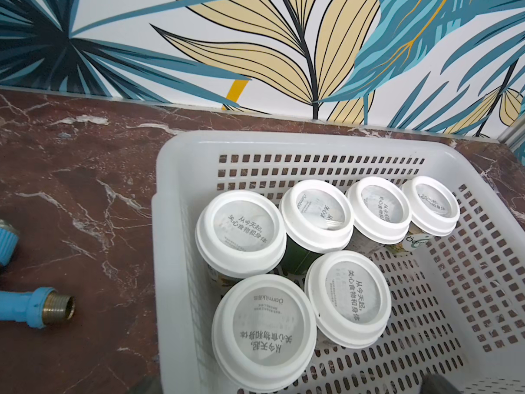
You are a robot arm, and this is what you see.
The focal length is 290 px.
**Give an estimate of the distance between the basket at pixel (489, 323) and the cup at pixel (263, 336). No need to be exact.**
0.27 meters

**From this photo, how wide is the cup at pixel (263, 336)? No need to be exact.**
0.07 meters

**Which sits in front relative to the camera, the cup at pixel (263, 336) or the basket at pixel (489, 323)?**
The cup

